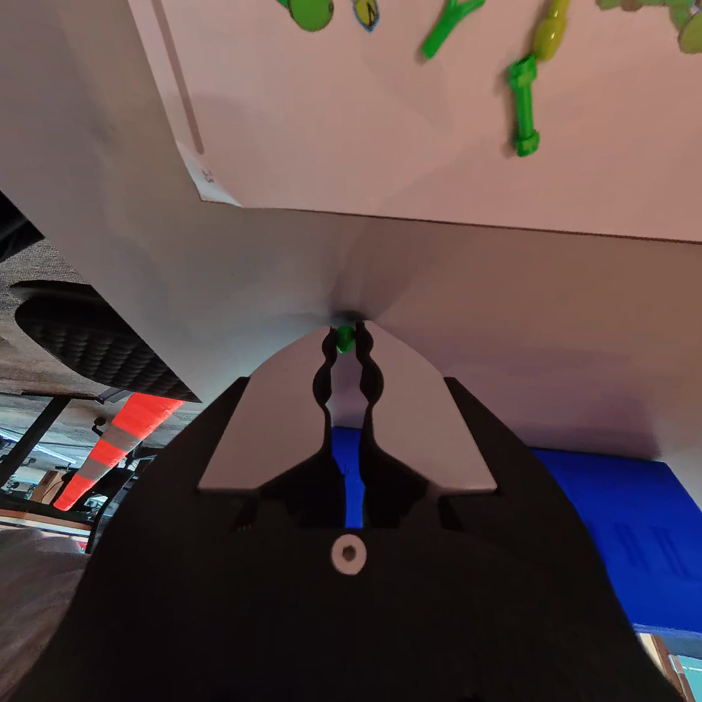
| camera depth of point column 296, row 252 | 11.5 cm. |
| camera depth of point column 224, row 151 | 8.8 cm. |
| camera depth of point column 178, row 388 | 30.0 cm. |
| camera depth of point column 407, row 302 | 13.0 cm. |
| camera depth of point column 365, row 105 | 7.7 cm. |
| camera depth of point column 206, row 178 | 9.5 cm. |
